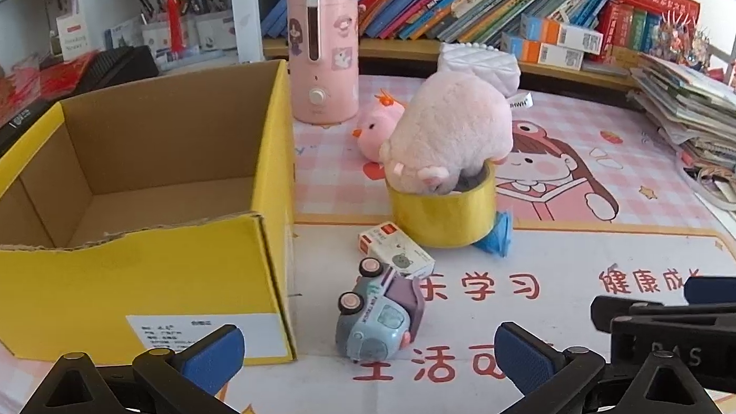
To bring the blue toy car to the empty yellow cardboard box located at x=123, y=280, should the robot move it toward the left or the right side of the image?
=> left
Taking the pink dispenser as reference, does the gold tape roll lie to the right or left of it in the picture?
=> right
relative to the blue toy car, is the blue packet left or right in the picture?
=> right
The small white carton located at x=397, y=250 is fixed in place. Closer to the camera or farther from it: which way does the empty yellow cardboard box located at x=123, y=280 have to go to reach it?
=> farther
